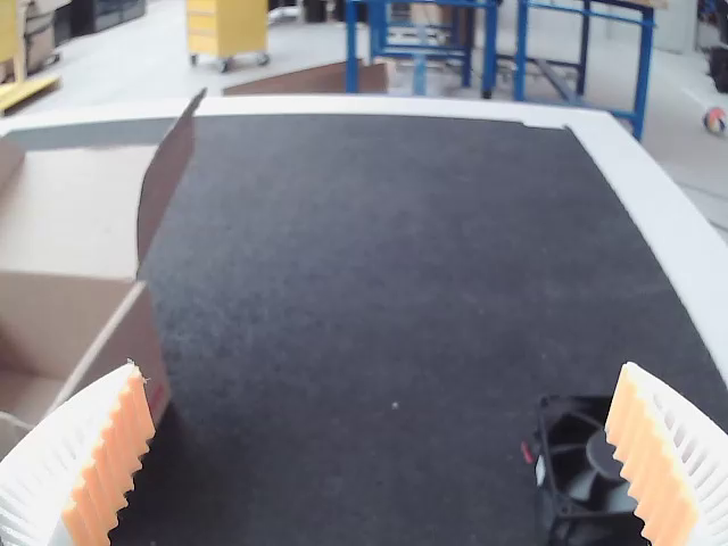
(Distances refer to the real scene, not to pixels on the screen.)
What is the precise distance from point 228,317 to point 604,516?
310 mm

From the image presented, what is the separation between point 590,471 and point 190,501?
21.6 centimetres

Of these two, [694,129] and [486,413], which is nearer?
[486,413]

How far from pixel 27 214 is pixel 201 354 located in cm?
16.5

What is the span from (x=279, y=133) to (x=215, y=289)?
1.353 feet

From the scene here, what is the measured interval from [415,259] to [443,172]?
8.42 inches

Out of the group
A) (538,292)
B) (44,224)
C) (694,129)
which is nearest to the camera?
(44,224)

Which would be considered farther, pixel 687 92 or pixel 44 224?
pixel 687 92

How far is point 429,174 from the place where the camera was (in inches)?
28.08

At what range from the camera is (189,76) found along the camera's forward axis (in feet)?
13.689

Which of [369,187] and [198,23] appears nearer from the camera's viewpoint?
[369,187]

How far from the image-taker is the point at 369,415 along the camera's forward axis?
1.240 feet

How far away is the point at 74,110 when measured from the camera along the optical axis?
3.444ft

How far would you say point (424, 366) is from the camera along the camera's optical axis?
41.8 cm

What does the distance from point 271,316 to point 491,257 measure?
7.99 inches

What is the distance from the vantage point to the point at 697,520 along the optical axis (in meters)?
0.083

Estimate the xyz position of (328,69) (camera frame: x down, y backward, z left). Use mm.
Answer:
(-1074, -2940, 220)

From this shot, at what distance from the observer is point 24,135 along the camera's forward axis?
93.1cm

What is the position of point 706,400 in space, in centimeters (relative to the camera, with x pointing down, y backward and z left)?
(8.1, -37.8, -23.7)

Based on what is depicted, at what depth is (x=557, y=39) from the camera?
5.085 metres

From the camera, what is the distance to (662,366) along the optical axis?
0.412 m

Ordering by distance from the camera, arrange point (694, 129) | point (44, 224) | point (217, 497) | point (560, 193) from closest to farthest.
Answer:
1. point (217, 497)
2. point (44, 224)
3. point (560, 193)
4. point (694, 129)

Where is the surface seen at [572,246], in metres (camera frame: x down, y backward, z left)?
(-0.038, -0.567, -0.189)
